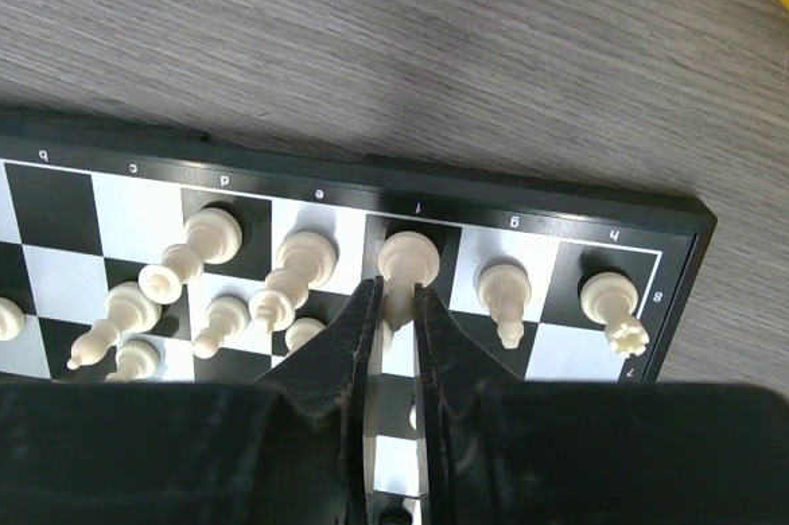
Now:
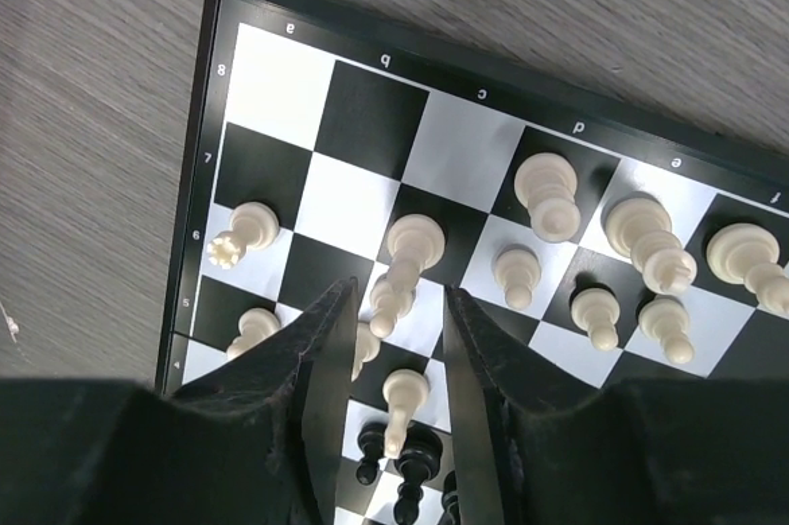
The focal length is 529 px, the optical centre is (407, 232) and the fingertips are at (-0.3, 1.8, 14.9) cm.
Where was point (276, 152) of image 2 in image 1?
out of view
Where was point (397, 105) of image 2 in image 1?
[71, 191]
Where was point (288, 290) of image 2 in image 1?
[56, 367]
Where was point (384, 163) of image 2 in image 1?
[83, 243]
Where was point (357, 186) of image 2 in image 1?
[71, 267]
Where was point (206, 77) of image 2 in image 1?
out of view
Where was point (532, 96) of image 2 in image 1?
[174, 162]
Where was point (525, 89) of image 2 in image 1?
[166, 157]
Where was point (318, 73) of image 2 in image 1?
out of view
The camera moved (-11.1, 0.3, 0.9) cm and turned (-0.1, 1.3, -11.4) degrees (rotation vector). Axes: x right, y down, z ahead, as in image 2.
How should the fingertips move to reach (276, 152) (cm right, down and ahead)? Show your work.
Same point in image 1: out of view, so can't triangulate
Estimated depth ≈ 18.0 cm
Right of the camera = (x − centre x) × depth / focal length = (276 − 407) × 18.0 / 529 = -4.5 cm
Down from the camera = (y − centre y) × depth / focal length = (152 − 232) × 18.0 / 529 = -2.7 cm
From the fingertips = (right, down, depth) − fingertips = (-4.5, -2.7, 18.0) − (-0.3, 1.8, 14.9) = (-4.2, -4.5, 3.1) cm
Would closing now pinch that exact spot? no
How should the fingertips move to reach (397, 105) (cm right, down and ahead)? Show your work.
Same point in image 1: (71, 191)
Lens distortion: small
Corrected for the turn = (71, 191) rotated by (0.1, -1.3, 11.4) degrees = (69, 122)
Shift in x = 69 − 397 = -328 px
Pixels from centre = 69 − 407 = -338 px
Depth = (focal length × move right − pixels from centre × move ahead) / shift = (529 × (-11.1) − (-338) × 0.9) / (-328) = (-5871.9 − (-304.2)) / (-328) = -5567.7 / (-328) = 17.0 cm
Right of the camera = (x − centre x) × depth / focal length = (397 − 407) × 17.0 / 529 = -0.3 cm
Down from the camera = (y − centre y) × depth / focal length = (105 − 232) × 17.0 / 529 = -4.1 cm
From the fingertips = (right, down, depth) − fingertips = (-0.3, -4.1, 17.0) − (-0.3, 1.8, 14.9) = (0.0, -5.9, 2.1) cm
Would closing now pinch that exact spot? no
